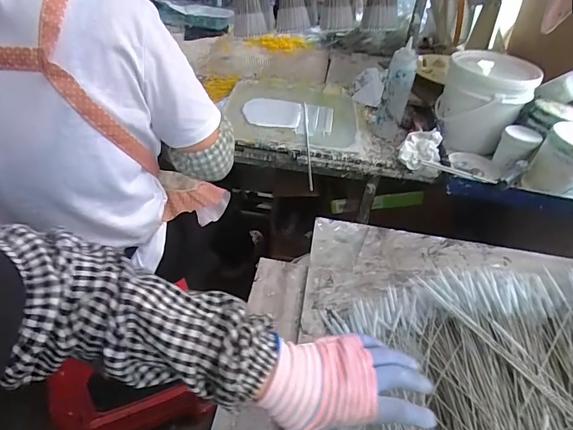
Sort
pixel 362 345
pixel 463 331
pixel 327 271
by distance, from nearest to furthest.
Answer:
pixel 362 345 → pixel 463 331 → pixel 327 271

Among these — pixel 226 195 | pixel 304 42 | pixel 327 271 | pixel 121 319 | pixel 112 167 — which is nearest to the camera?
pixel 121 319

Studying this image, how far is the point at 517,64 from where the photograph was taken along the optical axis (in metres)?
0.860

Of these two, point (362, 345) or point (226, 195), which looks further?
point (226, 195)

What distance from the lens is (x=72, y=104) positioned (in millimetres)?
474

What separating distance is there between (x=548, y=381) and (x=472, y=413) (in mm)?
83

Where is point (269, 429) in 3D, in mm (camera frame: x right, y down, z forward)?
(-19, 235, 440)

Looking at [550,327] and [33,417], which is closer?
[550,327]

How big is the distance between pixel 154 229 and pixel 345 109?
623 millimetres

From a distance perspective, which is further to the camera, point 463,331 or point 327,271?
point 327,271

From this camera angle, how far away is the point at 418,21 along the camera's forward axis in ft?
3.112

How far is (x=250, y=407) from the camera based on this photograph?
45.8 cm

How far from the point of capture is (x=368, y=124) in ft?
3.256

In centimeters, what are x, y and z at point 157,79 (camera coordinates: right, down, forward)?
(-16.8, -17.7, 52.6)

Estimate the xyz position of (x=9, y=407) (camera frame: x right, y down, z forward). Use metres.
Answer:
(-0.683, 0.473, 0.989)

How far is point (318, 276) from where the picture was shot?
60.1 centimetres

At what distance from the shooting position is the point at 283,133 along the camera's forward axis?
0.905m

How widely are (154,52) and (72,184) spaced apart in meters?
0.201

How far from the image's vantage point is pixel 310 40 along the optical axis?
1.410 meters

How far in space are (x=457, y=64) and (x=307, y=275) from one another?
0.615 m

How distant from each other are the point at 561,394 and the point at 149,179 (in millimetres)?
584

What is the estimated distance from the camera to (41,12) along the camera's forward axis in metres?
0.429

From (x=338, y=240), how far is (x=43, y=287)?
0.450 meters
